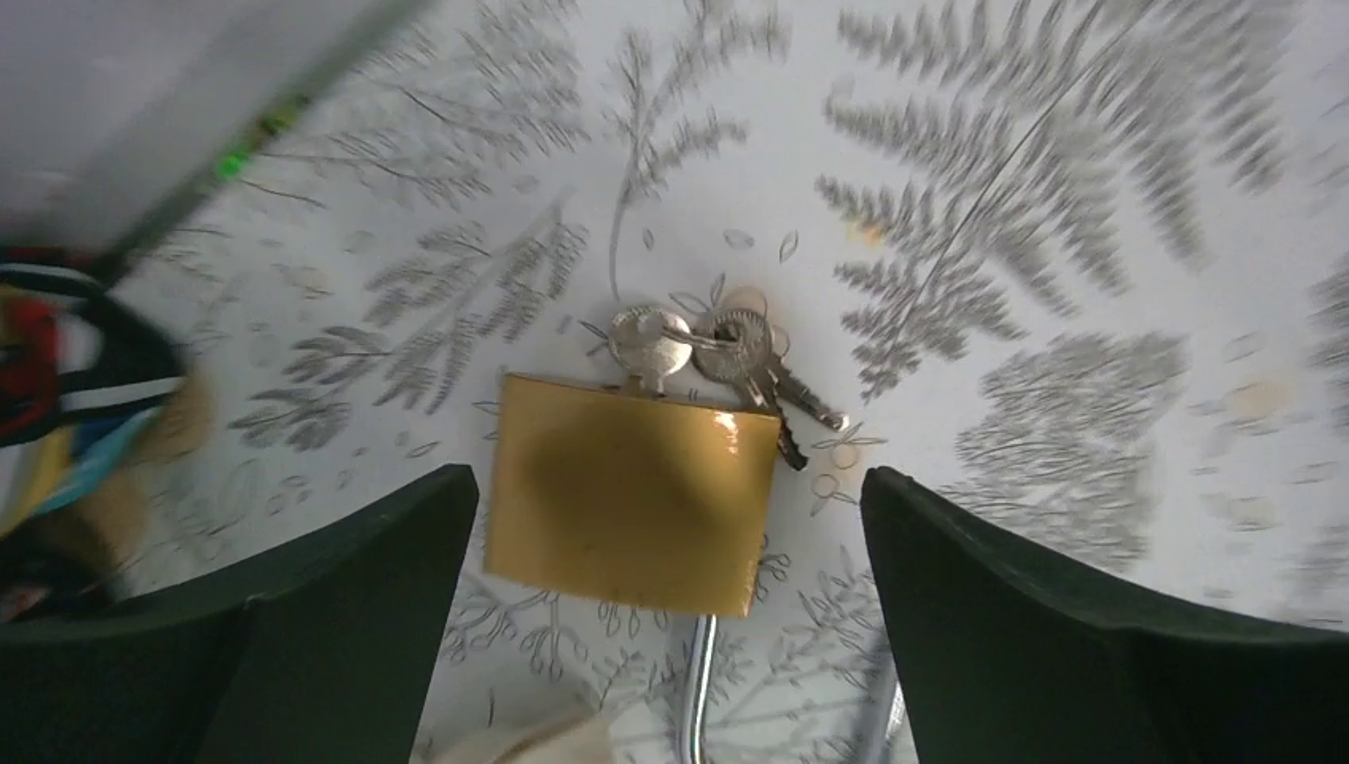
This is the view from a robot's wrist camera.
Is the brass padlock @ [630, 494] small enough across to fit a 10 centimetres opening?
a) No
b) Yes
b
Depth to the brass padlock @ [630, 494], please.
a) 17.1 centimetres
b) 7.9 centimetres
a
